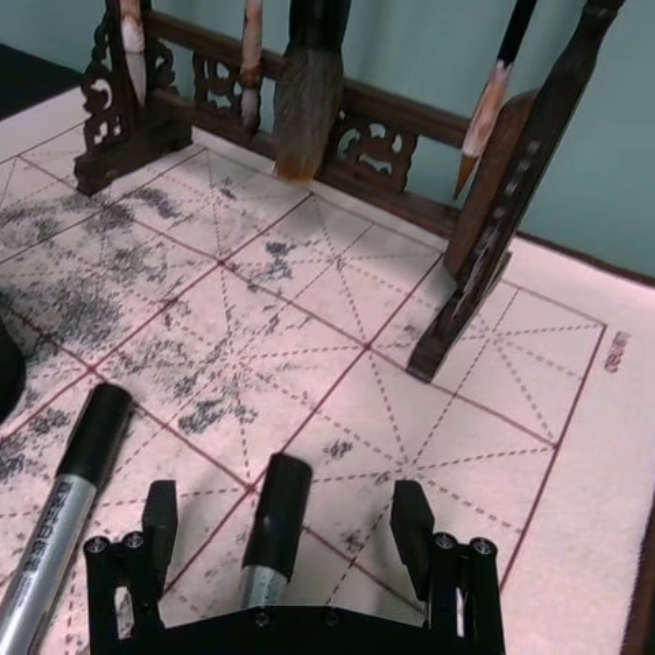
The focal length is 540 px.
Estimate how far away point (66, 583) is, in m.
0.20
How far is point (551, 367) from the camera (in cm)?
28.1
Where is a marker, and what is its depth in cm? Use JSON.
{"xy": [19, 624], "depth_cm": 17.9}
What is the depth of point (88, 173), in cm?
36.5
